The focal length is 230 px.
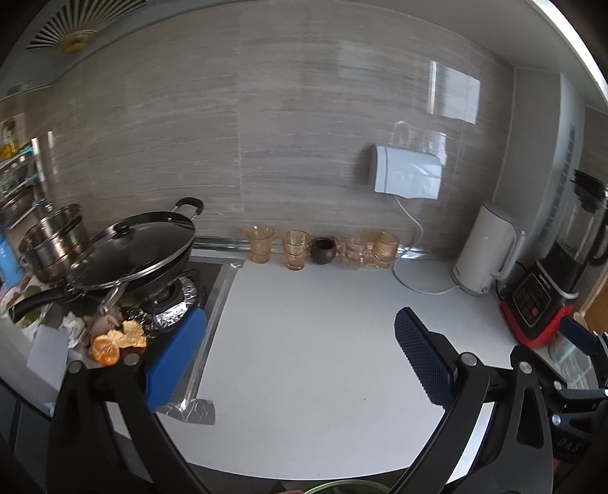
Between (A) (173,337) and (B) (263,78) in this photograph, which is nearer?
(A) (173,337)

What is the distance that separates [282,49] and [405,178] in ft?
1.432

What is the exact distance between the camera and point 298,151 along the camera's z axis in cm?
54.4

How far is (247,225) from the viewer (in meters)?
0.664

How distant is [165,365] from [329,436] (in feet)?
1.147

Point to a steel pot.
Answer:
[53,243]

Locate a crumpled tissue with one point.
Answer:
(74, 329)

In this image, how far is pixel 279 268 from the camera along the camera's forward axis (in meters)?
0.638

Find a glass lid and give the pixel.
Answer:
(133, 258)

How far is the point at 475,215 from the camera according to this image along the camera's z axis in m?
0.614

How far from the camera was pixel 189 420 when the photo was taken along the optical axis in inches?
11.07

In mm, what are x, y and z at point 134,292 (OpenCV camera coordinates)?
(-283, 77, 324)

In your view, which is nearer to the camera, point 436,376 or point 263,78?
point 436,376

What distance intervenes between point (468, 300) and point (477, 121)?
52.3 cm

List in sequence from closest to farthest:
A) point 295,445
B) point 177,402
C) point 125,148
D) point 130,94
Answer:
point 295,445, point 177,402, point 130,94, point 125,148

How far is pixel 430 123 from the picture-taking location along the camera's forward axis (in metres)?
0.478

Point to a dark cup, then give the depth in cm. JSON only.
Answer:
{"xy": [323, 251], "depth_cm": 62.4}

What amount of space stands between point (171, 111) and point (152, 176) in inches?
8.13

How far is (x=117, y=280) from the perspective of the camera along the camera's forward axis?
282mm

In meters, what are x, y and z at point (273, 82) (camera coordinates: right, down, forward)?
(-0.062, -0.387, 0.447)

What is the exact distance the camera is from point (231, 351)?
1.361ft
